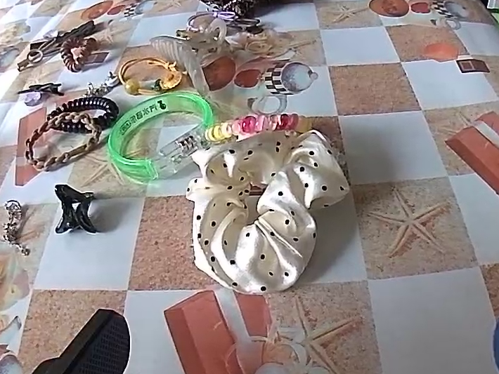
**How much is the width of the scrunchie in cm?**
My estimate is 7.4cm.

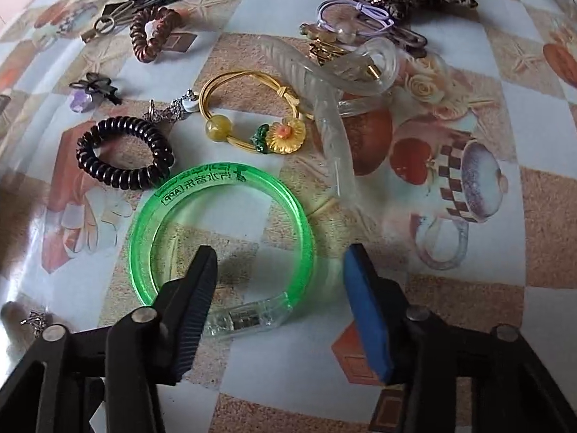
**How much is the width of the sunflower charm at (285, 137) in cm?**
My estimate is 1.9cm.

